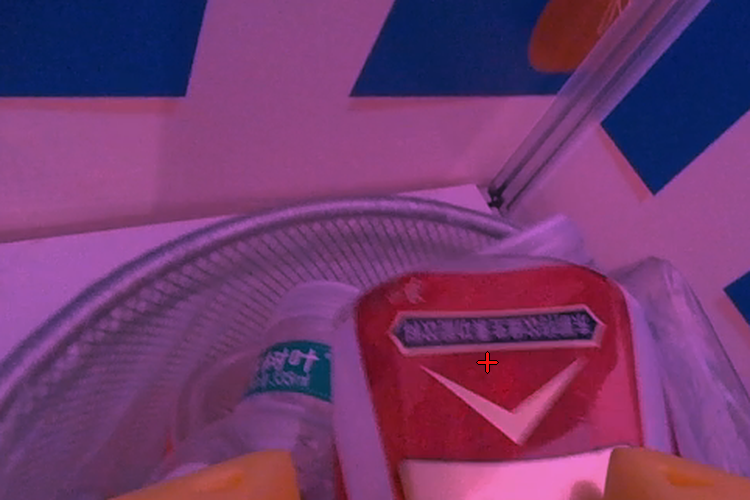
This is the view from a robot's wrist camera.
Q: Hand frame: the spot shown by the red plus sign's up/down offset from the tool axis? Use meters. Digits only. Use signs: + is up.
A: 0.010
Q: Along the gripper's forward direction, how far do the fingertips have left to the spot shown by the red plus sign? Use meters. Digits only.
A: 0.016
